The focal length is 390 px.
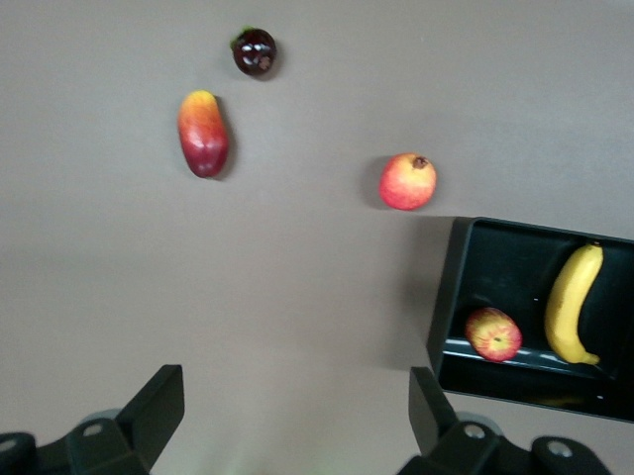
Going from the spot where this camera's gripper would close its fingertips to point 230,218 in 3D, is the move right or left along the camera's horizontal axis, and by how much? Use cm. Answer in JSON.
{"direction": "left", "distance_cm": 13.0}

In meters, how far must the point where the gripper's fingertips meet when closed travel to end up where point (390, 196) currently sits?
0.389

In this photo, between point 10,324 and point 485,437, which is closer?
point 485,437

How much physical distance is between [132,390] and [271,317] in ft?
0.936

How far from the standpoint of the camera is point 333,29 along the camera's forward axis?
0.544 metres

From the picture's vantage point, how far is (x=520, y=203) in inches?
22.45

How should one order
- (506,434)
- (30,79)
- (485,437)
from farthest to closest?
(506,434) > (30,79) > (485,437)

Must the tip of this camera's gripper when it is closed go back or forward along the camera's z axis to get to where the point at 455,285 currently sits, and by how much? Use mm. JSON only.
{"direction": "forward", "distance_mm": 337}

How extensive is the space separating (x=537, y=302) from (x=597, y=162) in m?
0.224

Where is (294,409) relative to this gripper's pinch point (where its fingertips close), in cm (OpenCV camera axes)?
(-3.3, 22.2, 48.5)

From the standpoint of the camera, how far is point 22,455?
9.5 cm

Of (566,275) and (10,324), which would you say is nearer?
(566,275)

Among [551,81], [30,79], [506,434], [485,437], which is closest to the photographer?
[485,437]

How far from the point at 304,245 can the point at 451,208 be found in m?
0.230

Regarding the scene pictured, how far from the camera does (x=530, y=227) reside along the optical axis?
50.3 cm

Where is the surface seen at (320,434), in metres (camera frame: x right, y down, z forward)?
(0.000, 0.331, 0.655)

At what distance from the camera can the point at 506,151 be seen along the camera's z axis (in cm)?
55.8

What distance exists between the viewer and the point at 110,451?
0.305 feet

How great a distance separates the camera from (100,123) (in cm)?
58.7

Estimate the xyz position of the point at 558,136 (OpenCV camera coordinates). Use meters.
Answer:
(0.344, -0.153, 0.550)

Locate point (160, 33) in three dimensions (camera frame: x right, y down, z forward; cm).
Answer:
(-23.4, -30.7, 55.9)

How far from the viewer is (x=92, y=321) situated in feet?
2.110

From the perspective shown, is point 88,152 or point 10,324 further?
point 10,324

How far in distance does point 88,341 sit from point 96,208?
0.759ft

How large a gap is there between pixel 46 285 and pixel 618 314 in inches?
36.41

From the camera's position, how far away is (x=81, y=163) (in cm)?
59.9

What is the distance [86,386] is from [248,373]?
0.290 m
